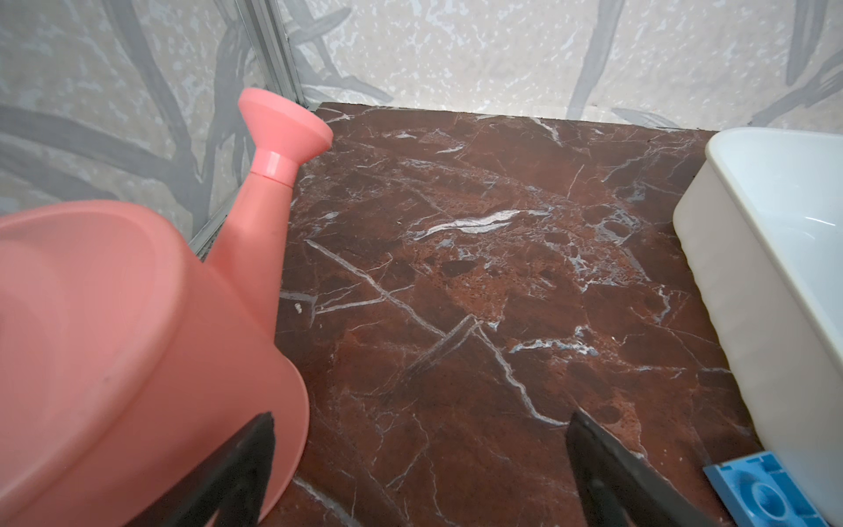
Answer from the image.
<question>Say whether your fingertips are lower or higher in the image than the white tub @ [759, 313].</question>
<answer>lower</answer>
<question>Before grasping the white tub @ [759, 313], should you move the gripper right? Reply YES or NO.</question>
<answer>YES</answer>
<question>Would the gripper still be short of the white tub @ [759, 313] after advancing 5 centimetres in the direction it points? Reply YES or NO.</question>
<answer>YES</answer>
